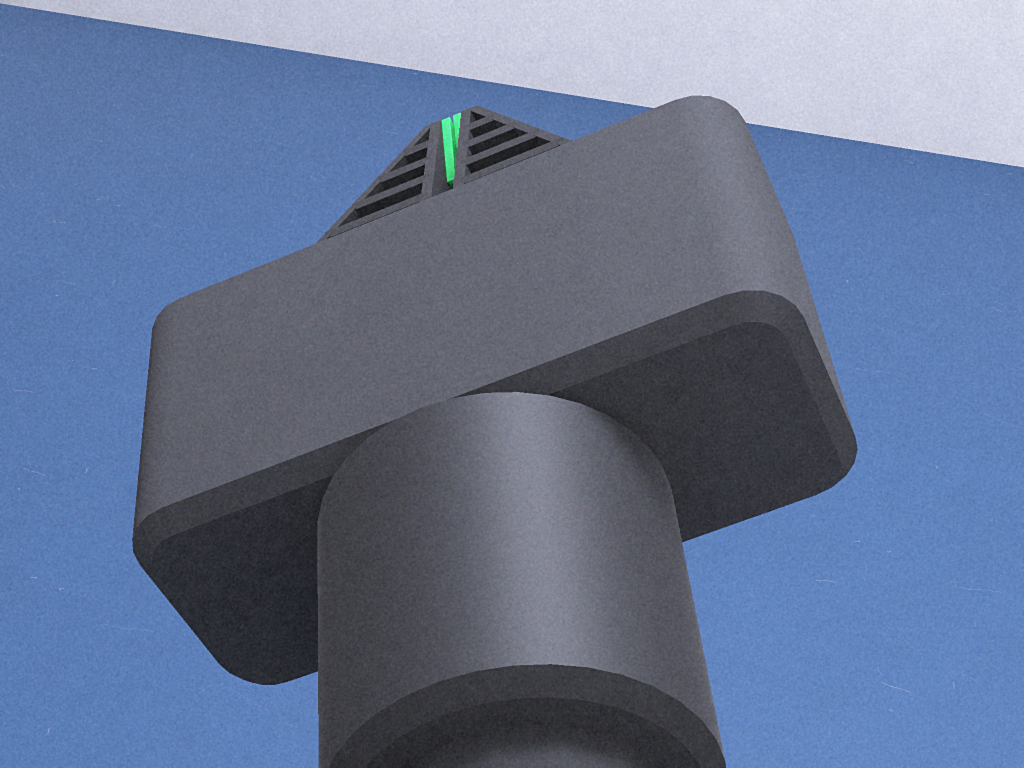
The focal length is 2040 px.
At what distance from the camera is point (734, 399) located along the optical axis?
1.032 feet

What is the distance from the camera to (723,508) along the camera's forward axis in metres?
0.329

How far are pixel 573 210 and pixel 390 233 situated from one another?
0.036 m

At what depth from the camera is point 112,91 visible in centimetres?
263.4

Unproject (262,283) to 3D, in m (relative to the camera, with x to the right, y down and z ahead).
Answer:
(-0.044, -0.018, 0.358)

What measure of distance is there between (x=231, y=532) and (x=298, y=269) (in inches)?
2.16

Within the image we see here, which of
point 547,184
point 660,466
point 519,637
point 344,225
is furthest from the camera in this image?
point 344,225

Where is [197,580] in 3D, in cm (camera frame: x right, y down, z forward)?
(-5.1, 3.2, 33.1)

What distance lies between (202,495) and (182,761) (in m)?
1.292

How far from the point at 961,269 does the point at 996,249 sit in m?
0.068

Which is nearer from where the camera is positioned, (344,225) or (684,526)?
(684,526)

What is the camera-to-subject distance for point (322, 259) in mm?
356

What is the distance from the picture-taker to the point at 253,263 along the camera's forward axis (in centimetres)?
224.8

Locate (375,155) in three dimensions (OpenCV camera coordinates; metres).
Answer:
(-0.166, -0.278, 2.485)

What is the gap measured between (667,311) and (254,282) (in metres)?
0.086

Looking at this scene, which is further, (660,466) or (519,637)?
(660,466)

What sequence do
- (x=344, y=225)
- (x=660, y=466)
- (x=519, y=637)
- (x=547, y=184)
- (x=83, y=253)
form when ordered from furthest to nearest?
1. (x=83, y=253)
2. (x=344, y=225)
3. (x=547, y=184)
4. (x=660, y=466)
5. (x=519, y=637)

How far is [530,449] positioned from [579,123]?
2302mm

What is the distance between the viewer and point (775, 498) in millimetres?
329

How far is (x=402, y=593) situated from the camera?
28.0cm

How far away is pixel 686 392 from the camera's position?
0.313m

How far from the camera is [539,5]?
260.0 centimetres

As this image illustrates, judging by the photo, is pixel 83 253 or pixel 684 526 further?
pixel 83 253
